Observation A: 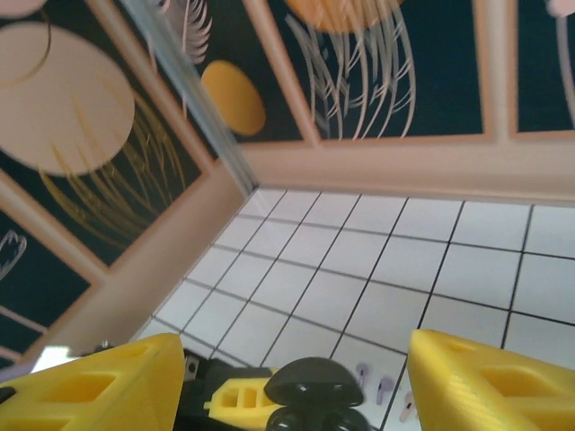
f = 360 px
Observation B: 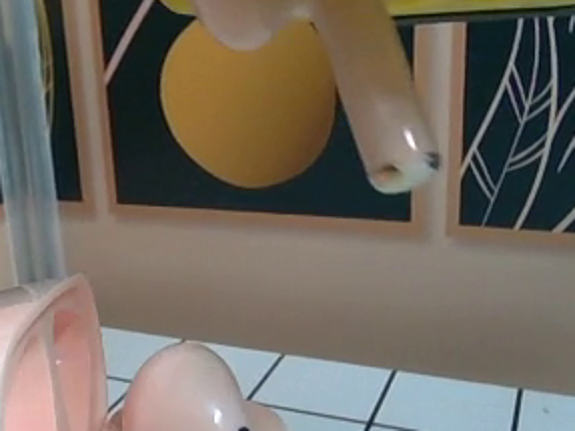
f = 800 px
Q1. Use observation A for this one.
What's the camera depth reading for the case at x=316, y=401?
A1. 16.4 centimeters

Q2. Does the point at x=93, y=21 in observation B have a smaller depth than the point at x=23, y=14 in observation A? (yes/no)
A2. No

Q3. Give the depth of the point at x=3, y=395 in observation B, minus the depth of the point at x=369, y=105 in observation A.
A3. -56.5 centimeters

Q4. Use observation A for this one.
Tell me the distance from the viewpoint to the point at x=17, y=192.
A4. 59.6 centimeters

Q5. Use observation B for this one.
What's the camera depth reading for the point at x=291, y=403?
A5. 63.7 centimeters

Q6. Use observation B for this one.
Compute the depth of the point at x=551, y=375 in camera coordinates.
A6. 72.7 centimeters

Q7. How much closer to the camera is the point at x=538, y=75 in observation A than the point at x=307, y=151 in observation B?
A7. 29.5 centimeters

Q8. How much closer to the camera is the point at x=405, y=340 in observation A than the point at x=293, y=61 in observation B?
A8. 25.3 centimeters

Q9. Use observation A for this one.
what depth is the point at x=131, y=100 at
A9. 72.8 centimeters

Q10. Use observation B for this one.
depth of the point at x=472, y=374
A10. 74.9 centimeters

